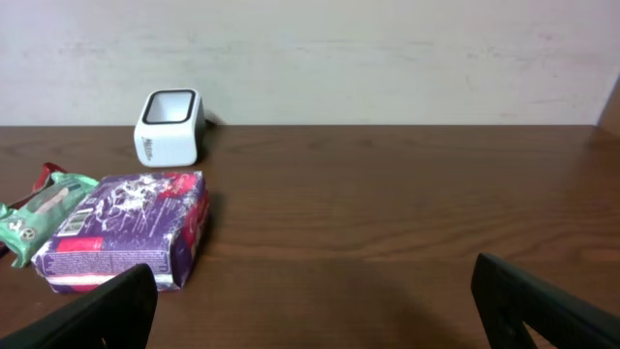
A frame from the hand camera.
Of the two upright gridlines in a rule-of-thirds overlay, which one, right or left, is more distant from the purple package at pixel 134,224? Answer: right
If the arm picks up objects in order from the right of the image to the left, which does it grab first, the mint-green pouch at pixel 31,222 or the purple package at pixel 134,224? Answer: the purple package
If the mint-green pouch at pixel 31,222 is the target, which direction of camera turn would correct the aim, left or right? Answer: left
